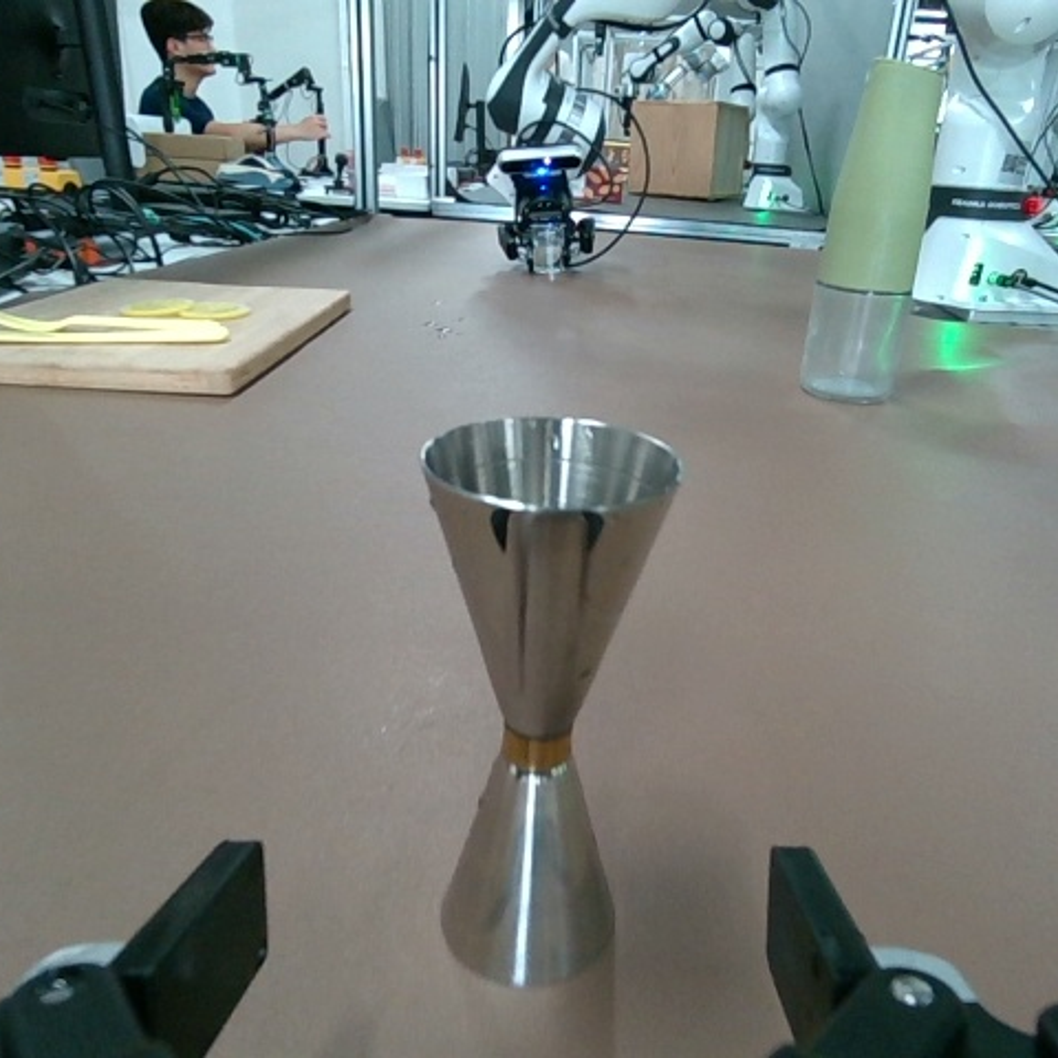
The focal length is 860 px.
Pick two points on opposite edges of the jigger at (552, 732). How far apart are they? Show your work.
Real size ≈ 12.4 cm
Endpoints: (552, 417), (552, 984)
Apparent size = 984 - 417 = 567 px
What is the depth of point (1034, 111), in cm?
97.9
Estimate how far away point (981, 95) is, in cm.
96.4
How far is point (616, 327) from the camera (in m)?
0.875
